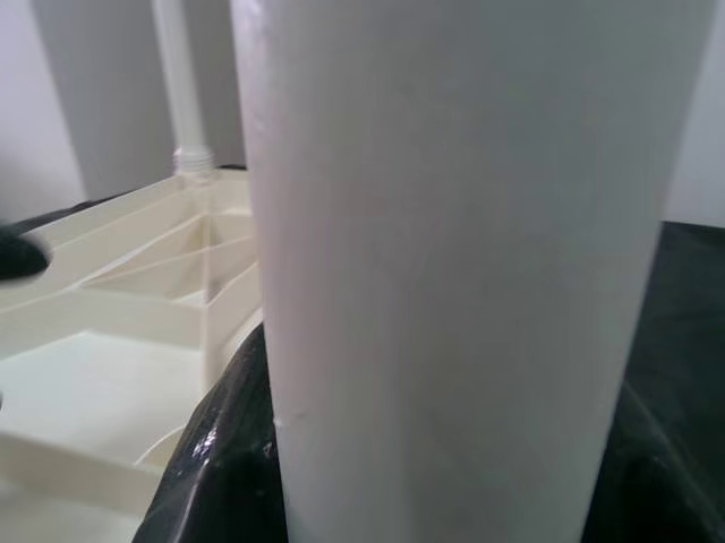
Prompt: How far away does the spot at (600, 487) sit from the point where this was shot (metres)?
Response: 0.062 metres

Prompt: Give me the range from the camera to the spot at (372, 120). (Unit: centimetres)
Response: 4.8 centimetres

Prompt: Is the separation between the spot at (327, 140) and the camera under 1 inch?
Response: no

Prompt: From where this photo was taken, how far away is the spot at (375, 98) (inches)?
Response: 1.9 inches

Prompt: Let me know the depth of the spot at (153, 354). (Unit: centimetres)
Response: 30.4 centimetres

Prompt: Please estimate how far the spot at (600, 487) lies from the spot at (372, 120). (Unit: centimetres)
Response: 5.7 centimetres

